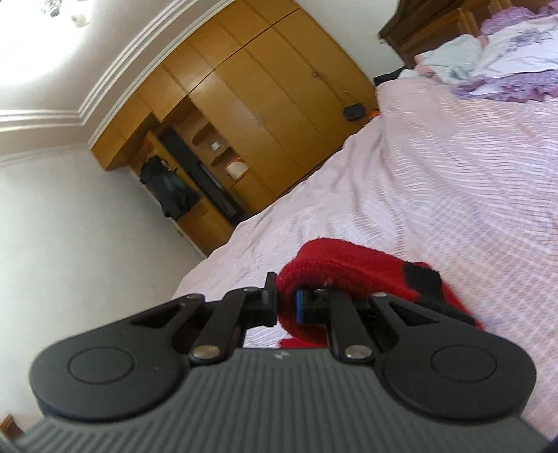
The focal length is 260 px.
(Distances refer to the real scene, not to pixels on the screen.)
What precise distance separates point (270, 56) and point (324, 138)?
1.055 metres

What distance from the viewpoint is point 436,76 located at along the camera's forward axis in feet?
2.299

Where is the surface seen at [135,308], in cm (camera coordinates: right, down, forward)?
(-145.7, 88.4, 215.5)

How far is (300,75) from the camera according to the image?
2389mm

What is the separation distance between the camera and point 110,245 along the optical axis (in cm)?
228.3

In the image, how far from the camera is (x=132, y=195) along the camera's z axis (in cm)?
304.3

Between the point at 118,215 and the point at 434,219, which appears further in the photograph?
the point at 118,215

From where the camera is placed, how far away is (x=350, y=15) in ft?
5.291

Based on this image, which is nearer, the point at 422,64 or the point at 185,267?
the point at 422,64

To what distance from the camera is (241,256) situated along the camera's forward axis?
3.144ft

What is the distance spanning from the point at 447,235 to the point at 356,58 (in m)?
2.604

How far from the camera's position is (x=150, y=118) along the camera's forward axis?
2628mm

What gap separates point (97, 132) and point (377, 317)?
3.670m

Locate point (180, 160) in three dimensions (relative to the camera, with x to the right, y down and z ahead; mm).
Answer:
(-1295, -734, 3020)

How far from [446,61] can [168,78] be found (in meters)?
2.752

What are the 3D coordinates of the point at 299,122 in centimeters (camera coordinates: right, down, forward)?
(16.9, -99.3, 254.0)

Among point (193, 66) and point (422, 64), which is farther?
point (193, 66)

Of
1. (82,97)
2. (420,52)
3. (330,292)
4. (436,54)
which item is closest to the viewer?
(330,292)

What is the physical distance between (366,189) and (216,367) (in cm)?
57.3

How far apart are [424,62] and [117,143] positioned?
10.618ft

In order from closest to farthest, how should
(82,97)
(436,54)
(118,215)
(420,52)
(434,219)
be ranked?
1. (434,219)
2. (436,54)
3. (420,52)
4. (82,97)
5. (118,215)

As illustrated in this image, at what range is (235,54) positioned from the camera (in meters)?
2.326

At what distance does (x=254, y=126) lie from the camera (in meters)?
2.577
